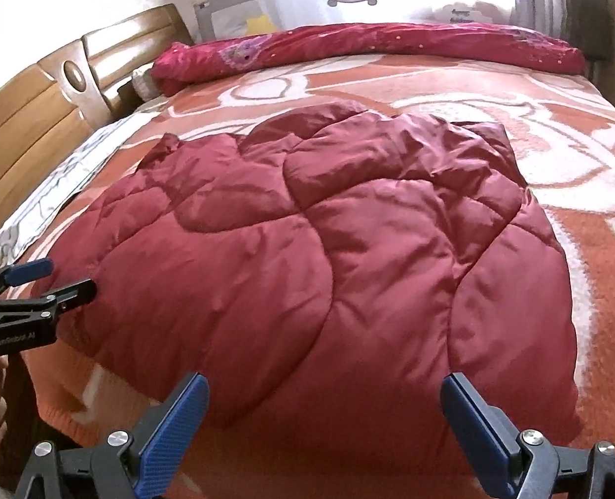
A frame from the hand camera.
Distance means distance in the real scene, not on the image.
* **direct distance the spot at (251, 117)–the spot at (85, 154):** 64.1 cm.
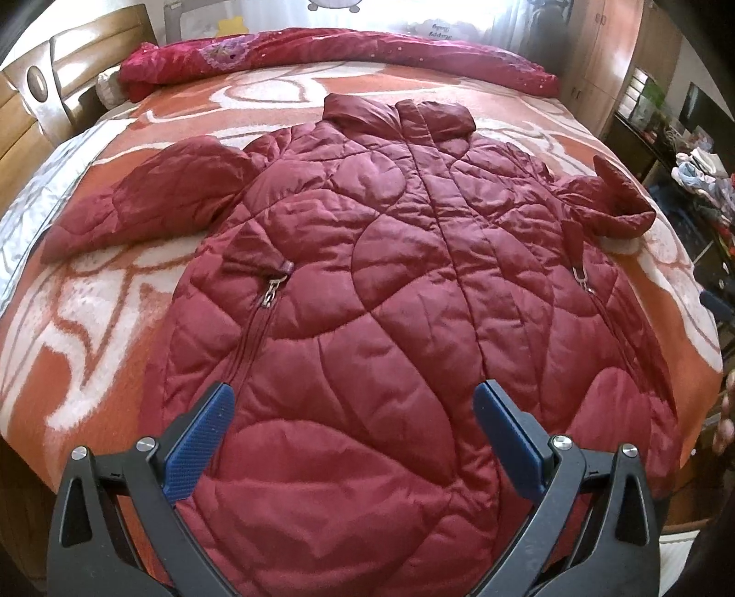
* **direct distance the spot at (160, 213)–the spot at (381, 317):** 32.2 cm.
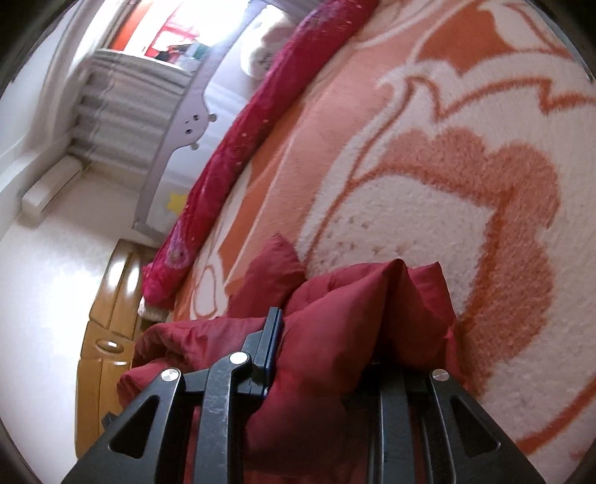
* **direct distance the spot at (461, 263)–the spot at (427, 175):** 8.7 cm.
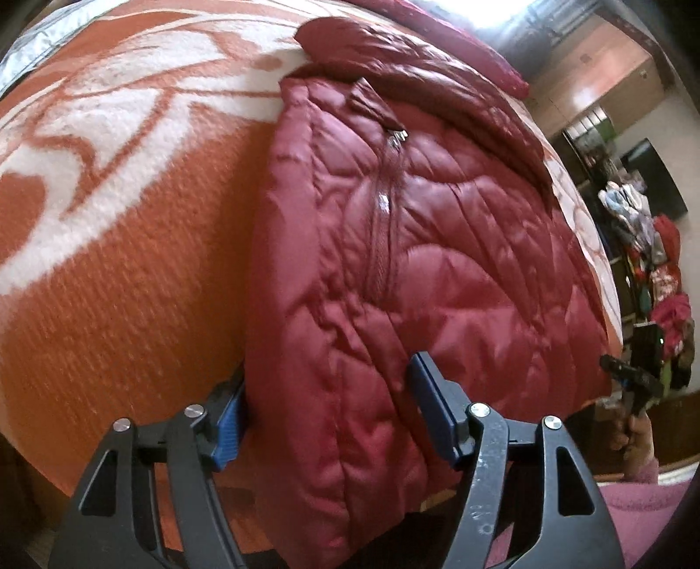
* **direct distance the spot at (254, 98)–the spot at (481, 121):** 24.2 cm.
